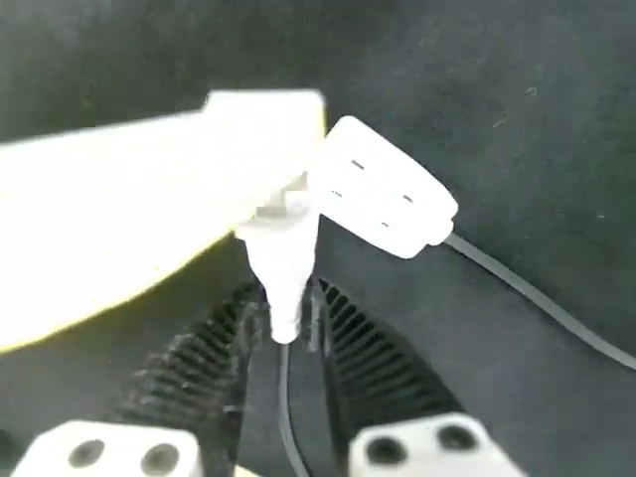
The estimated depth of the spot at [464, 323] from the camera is 19 cm.
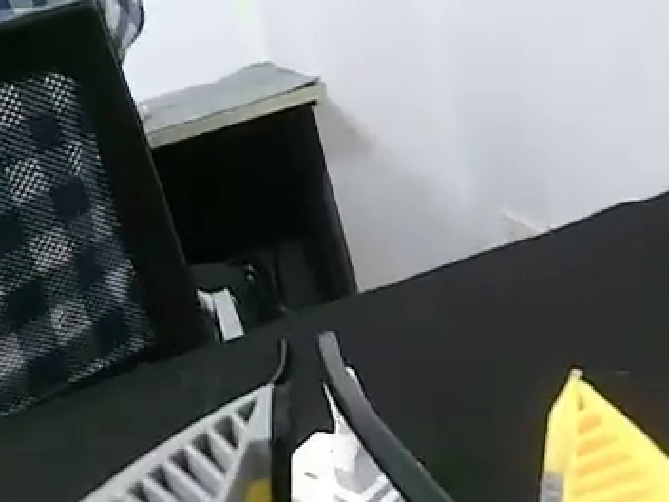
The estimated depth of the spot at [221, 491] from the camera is 11 cm.
